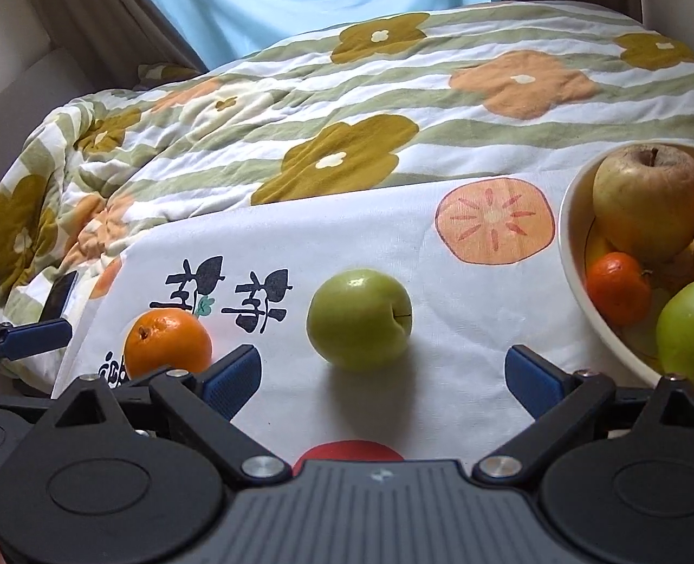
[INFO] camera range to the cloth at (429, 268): 24.9 cm.
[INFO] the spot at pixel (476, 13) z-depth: 86.5 cm.
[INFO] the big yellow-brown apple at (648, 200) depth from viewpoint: 15.9 cm.
